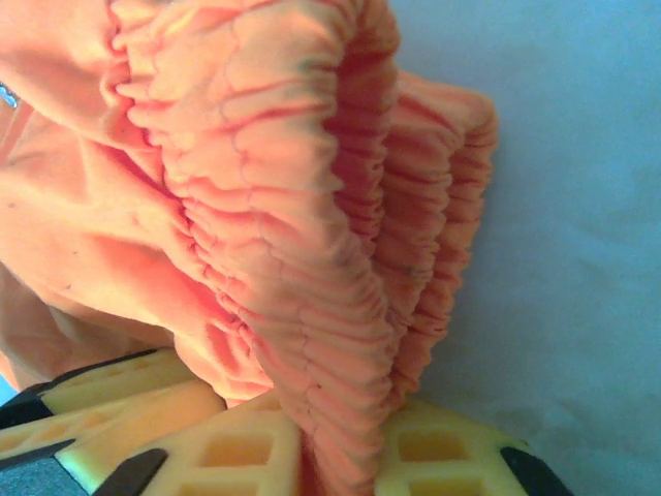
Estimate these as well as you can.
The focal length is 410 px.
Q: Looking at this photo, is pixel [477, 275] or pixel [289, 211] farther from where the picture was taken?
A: Pixel [477, 275].
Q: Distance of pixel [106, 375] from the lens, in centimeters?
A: 14.0 cm.
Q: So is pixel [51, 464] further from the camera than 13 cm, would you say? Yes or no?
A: No.
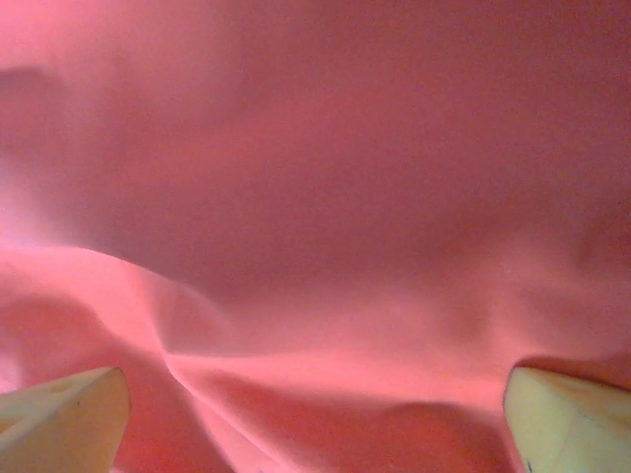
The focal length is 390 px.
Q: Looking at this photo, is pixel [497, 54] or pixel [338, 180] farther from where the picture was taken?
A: Pixel [338, 180].
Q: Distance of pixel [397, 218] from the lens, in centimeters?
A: 8.8 cm.
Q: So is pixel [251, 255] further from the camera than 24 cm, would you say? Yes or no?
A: No.
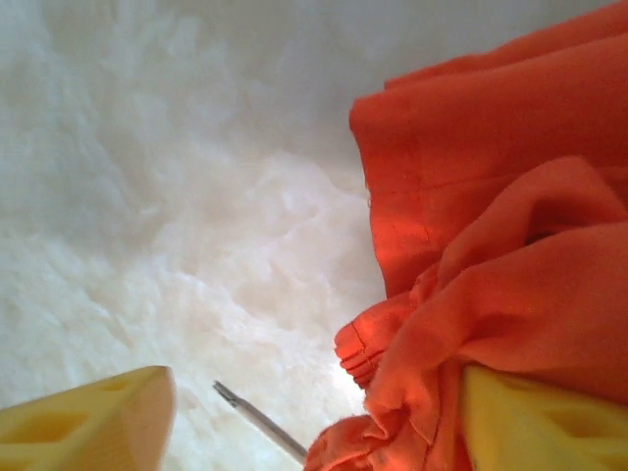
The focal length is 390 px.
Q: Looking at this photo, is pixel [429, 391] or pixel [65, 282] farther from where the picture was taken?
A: Pixel [65, 282].
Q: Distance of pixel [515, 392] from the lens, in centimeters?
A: 7.4 cm.
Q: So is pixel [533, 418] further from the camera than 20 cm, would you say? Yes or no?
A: No.
